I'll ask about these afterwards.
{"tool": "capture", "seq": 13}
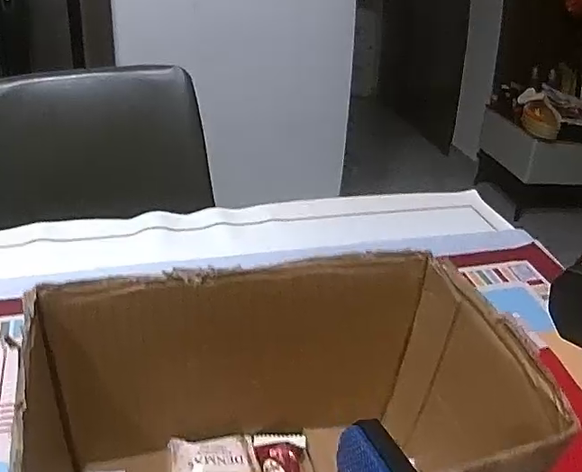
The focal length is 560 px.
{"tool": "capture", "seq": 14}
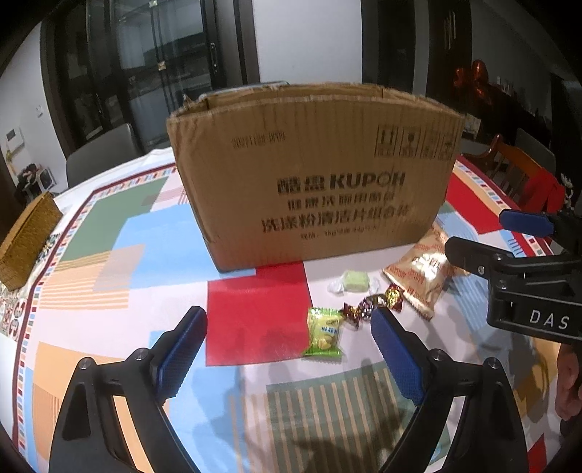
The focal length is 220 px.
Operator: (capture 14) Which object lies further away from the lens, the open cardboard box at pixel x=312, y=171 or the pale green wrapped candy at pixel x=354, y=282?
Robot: The pale green wrapped candy
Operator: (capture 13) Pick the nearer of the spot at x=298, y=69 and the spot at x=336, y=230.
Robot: The spot at x=336, y=230
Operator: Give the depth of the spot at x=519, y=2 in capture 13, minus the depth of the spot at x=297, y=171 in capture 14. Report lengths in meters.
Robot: 2.08 metres
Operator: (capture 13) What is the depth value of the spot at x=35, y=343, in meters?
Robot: Approx. 0.24 metres
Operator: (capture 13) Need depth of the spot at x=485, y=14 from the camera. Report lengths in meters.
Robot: Approx. 2.40 metres
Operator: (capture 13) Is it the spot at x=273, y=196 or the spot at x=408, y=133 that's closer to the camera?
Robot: The spot at x=273, y=196
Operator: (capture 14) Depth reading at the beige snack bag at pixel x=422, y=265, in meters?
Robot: Approx. 0.17 metres
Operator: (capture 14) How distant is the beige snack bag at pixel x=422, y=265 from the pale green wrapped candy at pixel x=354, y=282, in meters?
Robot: Approx. 0.06 metres
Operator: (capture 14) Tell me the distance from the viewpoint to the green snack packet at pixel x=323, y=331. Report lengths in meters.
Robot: Approx. 0.16 metres
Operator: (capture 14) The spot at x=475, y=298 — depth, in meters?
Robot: Approx. 0.17 metres
